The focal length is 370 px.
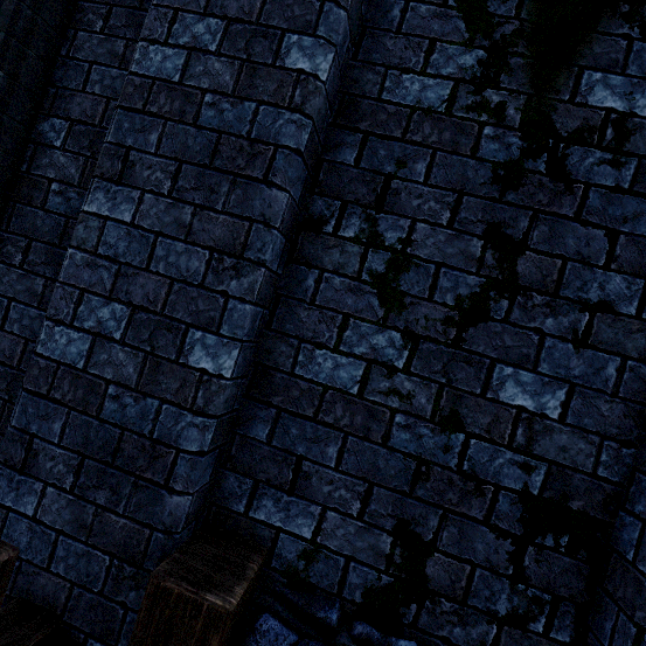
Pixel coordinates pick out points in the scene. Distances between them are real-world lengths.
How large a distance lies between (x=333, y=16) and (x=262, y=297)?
1.38 metres

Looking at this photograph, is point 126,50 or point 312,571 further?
point 126,50

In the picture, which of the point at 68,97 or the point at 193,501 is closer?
the point at 193,501

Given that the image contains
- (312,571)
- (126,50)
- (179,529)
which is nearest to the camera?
(179,529)

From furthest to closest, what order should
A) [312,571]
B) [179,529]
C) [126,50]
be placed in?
[126,50] > [312,571] > [179,529]

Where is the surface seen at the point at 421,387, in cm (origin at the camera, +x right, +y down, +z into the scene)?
(50, 32, 186)

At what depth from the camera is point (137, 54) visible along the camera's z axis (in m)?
1.95

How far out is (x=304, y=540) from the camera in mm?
1905

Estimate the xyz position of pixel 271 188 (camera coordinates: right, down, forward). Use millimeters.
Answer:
(-237, -630, 1770)

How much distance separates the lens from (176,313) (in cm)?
180

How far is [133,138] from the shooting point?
75.4 inches

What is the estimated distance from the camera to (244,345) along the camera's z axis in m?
1.84

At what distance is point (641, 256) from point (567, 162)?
1.90ft

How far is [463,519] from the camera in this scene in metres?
1.78

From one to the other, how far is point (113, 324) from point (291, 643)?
1.70m

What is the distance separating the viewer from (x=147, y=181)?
6.18 ft

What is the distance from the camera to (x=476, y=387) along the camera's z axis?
182cm

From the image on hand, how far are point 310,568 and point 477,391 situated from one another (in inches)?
48.2

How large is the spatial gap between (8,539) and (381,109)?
286 centimetres

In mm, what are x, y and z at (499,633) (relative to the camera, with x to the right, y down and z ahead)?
(832, 1463, 1716)

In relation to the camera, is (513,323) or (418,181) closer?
(513,323)

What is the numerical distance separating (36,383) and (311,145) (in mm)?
1802

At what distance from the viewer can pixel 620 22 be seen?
5.99 feet
